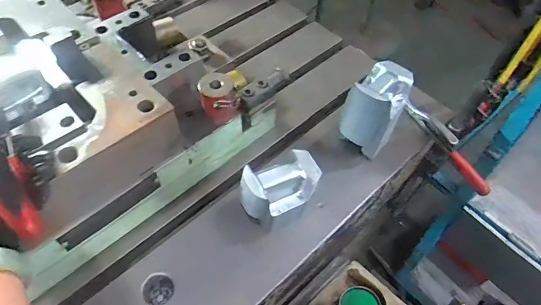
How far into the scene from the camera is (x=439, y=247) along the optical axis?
4.781 feet

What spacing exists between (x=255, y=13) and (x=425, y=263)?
1070 mm

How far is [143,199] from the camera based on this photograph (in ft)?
1.928

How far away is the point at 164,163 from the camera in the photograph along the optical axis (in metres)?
0.578

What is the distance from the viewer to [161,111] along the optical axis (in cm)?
51.4

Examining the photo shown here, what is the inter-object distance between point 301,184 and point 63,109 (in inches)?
13.08

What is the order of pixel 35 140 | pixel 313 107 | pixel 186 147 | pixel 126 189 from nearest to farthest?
pixel 35 140, pixel 126 189, pixel 186 147, pixel 313 107

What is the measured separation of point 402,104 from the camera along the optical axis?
0.682 metres

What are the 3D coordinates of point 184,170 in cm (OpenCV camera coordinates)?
(-13.3, 2.8, 62.6)

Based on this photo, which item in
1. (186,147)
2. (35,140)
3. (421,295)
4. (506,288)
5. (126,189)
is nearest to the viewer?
(35,140)

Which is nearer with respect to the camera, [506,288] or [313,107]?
[313,107]

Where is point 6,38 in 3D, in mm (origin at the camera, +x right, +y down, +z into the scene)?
(-375, -162, 581)

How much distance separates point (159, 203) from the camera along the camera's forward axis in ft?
2.047

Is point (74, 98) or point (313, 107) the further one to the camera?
point (313, 107)

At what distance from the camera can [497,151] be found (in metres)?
0.863

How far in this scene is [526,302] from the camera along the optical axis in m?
0.988

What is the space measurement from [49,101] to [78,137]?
0.247 ft

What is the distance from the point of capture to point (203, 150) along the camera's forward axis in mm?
632

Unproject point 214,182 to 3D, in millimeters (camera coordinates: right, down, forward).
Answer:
(-99, 53, 713)

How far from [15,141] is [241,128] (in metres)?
0.315

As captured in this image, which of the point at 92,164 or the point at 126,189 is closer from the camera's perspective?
the point at 92,164

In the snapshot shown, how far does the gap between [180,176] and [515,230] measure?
81.1 cm

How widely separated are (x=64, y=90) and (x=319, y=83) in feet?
1.593
